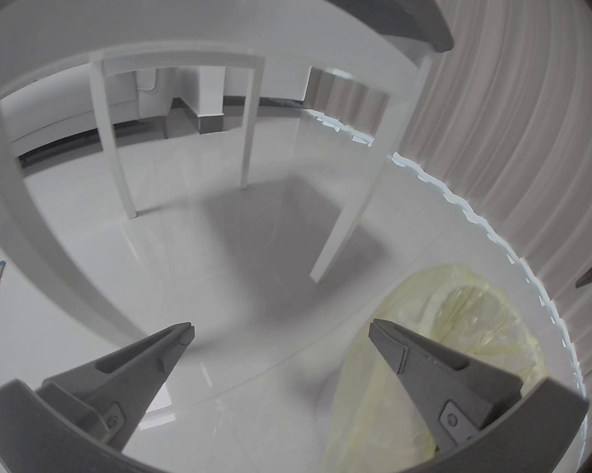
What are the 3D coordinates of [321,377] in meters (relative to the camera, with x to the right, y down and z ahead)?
(0.048, 0.236, 0.280)

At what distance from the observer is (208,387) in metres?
0.228

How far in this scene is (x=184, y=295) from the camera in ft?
1.034

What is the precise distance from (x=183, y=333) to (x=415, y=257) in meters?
0.637

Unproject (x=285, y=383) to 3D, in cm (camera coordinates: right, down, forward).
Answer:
(-1.1, 23.4, 26.2)

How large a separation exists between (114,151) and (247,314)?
1.409ft

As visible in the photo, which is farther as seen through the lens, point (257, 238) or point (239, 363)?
point (257, 238)

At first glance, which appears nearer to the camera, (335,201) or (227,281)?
(227,281)

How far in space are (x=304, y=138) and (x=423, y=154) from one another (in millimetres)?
851

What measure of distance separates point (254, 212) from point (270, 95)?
65.32 inches

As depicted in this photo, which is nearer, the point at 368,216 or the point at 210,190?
the point at 210,190

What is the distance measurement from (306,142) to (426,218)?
2.457 feet

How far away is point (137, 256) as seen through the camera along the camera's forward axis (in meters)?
0.334

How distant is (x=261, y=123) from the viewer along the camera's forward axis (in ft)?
3.801

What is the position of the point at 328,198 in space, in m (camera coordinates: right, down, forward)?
(0.116, -0.132, 0.662)

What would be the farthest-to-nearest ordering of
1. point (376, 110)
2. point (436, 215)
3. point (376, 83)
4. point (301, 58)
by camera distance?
point (376, 110)
point (436, 215)
point (376, 83)
point (301, 58)

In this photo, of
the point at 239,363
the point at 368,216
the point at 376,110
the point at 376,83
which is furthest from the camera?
the point at 376,110

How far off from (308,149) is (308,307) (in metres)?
0.844

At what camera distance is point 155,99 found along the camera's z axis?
1.856 ft

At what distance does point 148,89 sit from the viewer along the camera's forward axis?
0.516 metres

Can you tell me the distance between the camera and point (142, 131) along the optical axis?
0.780m

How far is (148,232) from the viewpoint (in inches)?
15.01

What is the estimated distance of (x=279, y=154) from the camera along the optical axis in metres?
0.831
